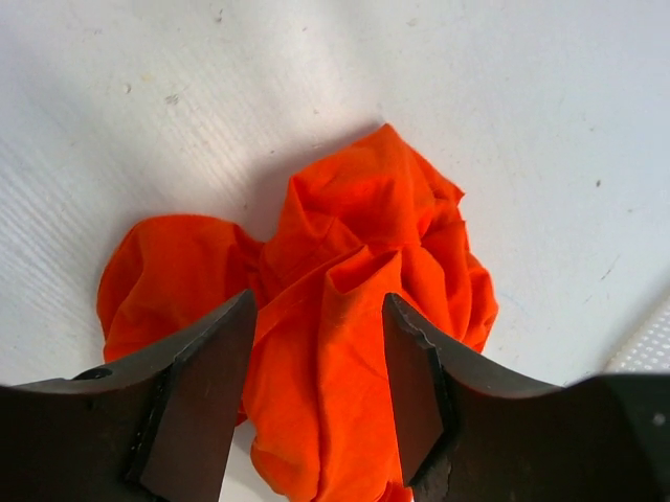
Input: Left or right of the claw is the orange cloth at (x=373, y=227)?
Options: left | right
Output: right
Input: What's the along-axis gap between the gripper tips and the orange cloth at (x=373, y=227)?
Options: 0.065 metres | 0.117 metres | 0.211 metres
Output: 0.065 metres
